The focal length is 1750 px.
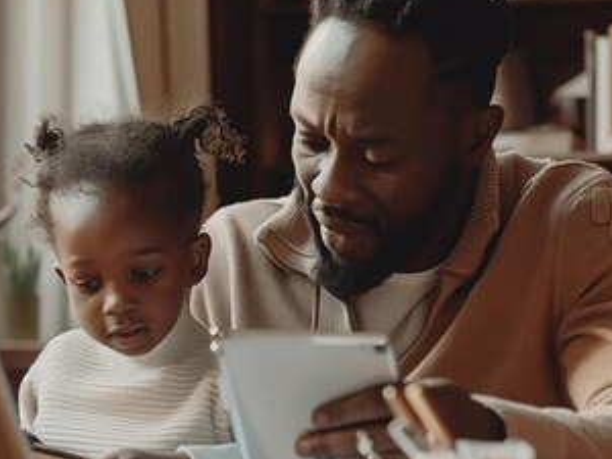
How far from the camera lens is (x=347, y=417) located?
1.09m

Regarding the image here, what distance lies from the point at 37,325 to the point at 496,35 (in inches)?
73.7

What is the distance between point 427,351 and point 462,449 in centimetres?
62

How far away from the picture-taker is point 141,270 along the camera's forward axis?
150 cm

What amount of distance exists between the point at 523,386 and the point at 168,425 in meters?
0.35

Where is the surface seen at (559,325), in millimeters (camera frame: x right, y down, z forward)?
(227, 86, 1584)

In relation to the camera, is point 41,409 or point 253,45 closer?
point 41,409

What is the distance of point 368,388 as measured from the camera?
3.55 feet

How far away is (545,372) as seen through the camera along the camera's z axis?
1599mm

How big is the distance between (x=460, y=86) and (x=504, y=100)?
2.05 m

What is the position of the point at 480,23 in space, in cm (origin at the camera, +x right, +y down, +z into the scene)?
(16, -19, 164)

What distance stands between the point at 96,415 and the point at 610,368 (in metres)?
0.43

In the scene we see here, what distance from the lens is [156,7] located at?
3537 millimetres

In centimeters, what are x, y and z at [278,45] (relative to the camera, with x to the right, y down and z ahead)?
(-6, -42, 403)

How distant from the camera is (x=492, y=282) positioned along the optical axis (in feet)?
5.23

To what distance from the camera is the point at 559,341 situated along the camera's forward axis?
157cm

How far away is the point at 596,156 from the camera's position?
11.7 feet

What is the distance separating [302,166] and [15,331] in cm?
186

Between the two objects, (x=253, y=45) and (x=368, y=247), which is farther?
(x=253, y=45)

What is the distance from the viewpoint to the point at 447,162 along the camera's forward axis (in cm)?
162
